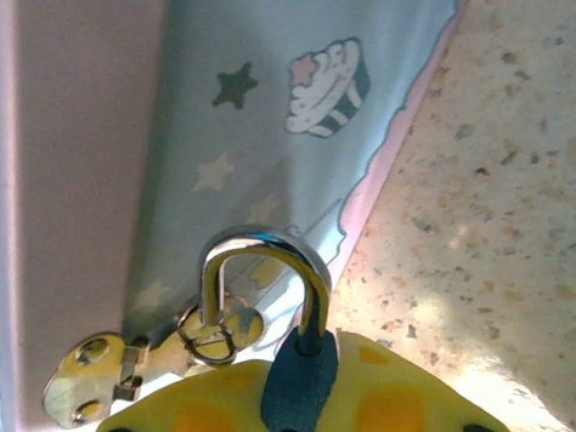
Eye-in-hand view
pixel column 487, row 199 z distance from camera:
0.09 m
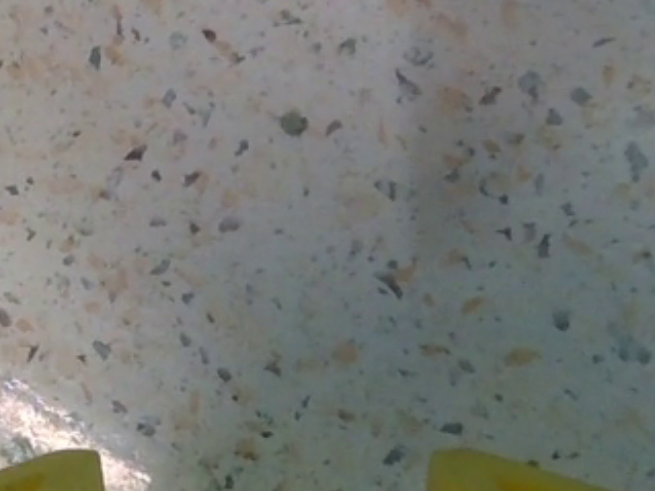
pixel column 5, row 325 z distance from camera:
0.12 m
